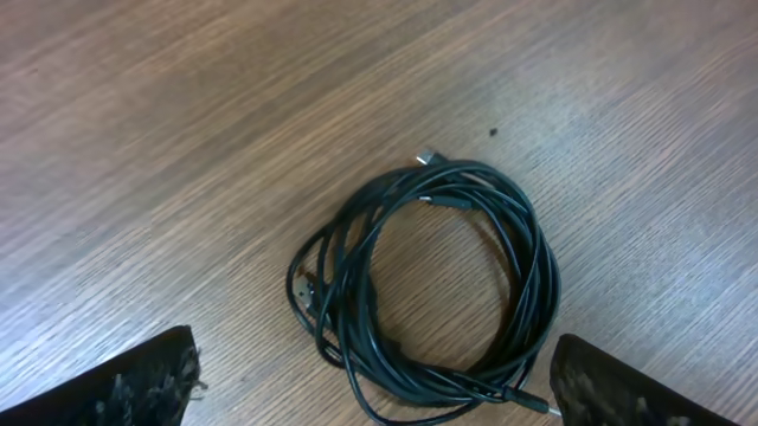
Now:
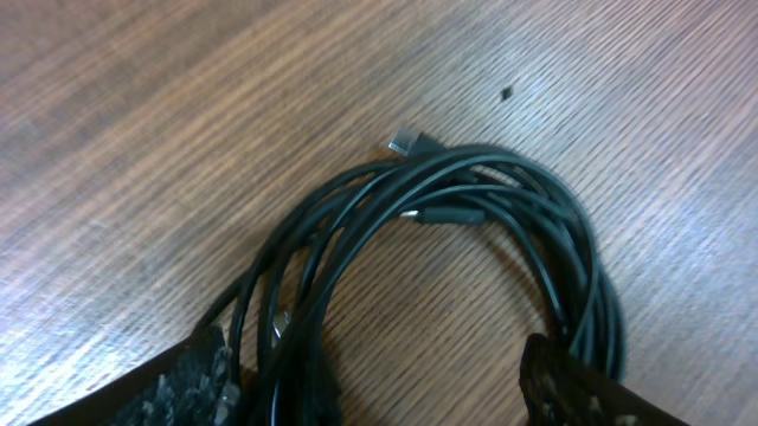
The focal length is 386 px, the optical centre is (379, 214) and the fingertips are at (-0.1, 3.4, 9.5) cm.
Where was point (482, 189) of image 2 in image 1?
[470, 188]
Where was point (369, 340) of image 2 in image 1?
[396, 274]
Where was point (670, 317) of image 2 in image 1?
[599, 288]
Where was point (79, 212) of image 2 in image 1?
[240, 182]
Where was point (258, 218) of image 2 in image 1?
[337, 194]
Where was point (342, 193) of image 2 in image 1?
[385, 184]
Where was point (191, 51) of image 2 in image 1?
[307, 98]
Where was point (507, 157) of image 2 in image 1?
[485, 169]
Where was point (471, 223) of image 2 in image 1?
[463, 208]
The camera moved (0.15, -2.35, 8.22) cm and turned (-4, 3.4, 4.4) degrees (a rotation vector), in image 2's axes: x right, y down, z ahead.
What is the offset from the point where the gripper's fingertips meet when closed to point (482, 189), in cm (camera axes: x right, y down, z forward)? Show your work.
Match in image 1: (470, 188)
Lens distortion: small
With the camera's turn undone = (470, 188) rotated by (4, -3.4, -4.4) degrees = (443, 155)
Parallax in x = 443 - 482 = -39 px
Pixels from centre = 443 - 379 = 64 px
Depth = (focal length × move right - pixels from centre × move ahead) / parallax = (386 × 0.15 - 64 × 8.22) / (-39) = (57.9 - 526.08) / (-39) = -468.18 / (-39) = 12.0 cm
Right of the camera = (x - centre x) × depth / focal length = (482 - 379) × 12.0 / 386 = 3.2 cm
Down from the camera = (y - centre y) × depth / focal length = (189 - 214) × 12.0 / 386 = -0.8 cm
Offset = (right, down, depth) - fingertips = (3.2, -0.8, 12.0) - (-0.1, 3.4, 9.5) = (3.3, -4.2, 2.5) cm
Is that point where the fingertips would close? no
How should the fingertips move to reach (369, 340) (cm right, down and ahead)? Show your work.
Match in image 1: (396, 274)
Lens distortion: small
With the camera's turn undone = (396, 274) rotated by (4, -3.4, -4.4) degrees = (377, 246)
Parallax in y = 246 - 340 = -94 px
Pixels from centre = 246 - 214 = 32 px
Depth = (focal length × move down - pixels from centre × move ahead) / parallax = (386 × (-2.35) - 32 × 8.22) / (-94) = (-907.1 - 263.04) / (-94) = -1170.14 / (-94) = 12.4 cm
Right of the camera = (x - centre x) × depth / focal length = (369 - 379) × 12.4 / 386 = -0.3 cm
Down from the camera = (y - centre y) × depth / focal length = (340 - 214) × 12.4 / 386 = 4.0 cm
Offset = (right, down, depth) - fingertips = (-0.3, 4.0, 12.4) - (-0.1, 3.4, 9.5) = (-0.2, 0.6, 2.9) cm
Is that point where the fingertips would close? no
